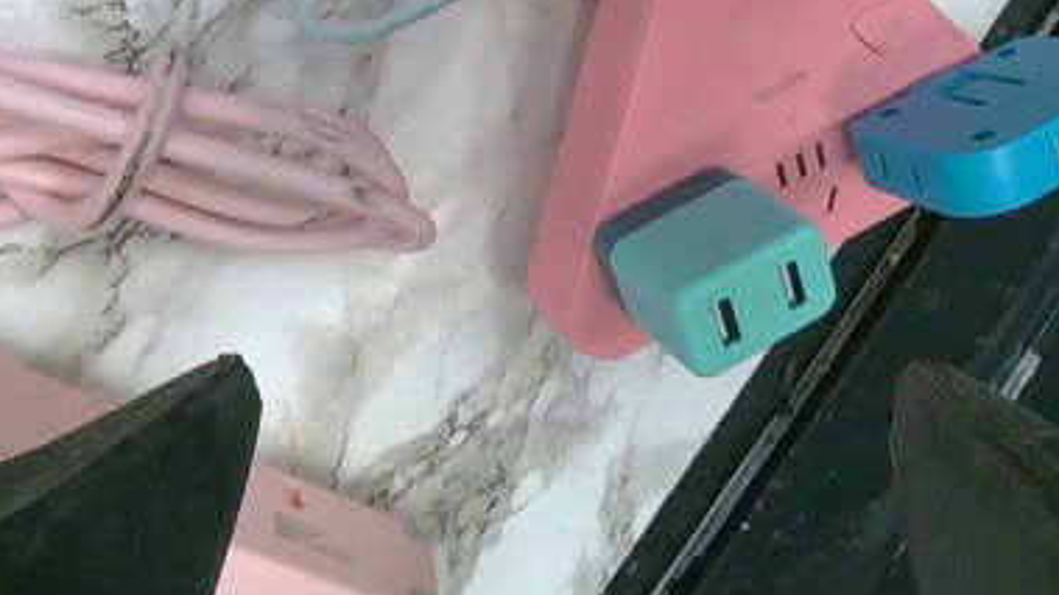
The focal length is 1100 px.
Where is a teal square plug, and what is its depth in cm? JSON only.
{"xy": [713, 280], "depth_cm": 23.9}
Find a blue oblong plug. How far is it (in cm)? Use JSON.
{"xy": [1001, 124], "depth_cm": 25.4}
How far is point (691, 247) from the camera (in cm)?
24.9
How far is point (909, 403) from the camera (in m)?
0.140
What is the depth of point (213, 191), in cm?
26.8
